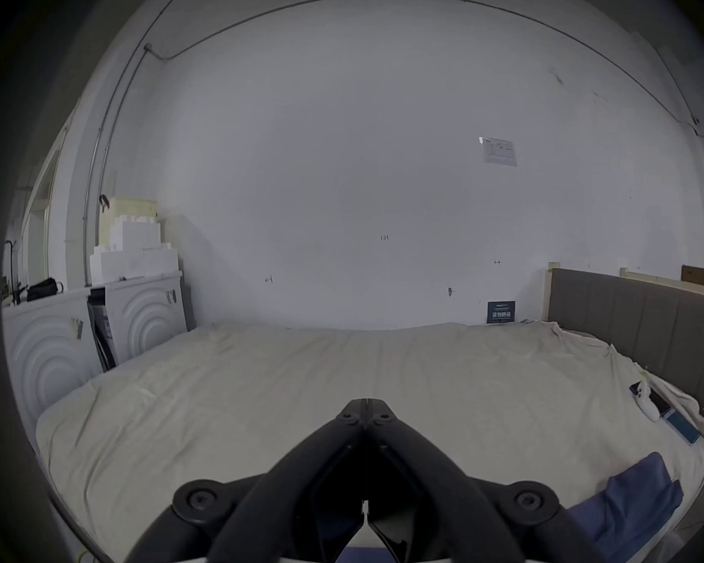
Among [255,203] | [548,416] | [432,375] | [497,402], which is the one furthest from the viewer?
[255,203]

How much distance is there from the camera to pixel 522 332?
889mm

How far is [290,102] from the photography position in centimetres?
115.6

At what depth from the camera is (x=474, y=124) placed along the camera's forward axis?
3.392ft

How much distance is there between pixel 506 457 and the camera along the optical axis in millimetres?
296

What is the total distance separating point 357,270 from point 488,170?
89.6 cm

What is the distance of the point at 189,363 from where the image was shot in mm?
728

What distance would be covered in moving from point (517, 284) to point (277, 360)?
124.2 centimetres

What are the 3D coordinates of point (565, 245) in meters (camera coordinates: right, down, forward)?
(1.252, -0.242, 1.023)

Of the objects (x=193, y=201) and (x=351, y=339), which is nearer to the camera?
(x=351, y=339)

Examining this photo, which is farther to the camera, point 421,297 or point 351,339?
point 421,297

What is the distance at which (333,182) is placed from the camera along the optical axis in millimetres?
1183

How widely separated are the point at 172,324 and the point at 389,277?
1.273m

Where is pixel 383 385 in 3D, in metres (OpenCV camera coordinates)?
(0.084, 0.286, 0.610)

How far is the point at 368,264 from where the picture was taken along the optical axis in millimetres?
1204

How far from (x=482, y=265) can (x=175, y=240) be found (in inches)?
76.14

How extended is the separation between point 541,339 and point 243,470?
1.101 m

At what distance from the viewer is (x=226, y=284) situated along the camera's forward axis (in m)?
1.333

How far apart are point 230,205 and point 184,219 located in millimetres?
414

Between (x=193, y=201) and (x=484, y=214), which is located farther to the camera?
(x=193, y=201)

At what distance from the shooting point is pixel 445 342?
90.2 cm

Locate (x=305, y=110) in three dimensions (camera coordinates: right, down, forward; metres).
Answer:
(-0.279, -0.993, 1.152)

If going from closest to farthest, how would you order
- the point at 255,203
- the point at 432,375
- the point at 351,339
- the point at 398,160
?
the point at 432,375 < the point at 351,339 < the point at 398,160 < the point at 255,203
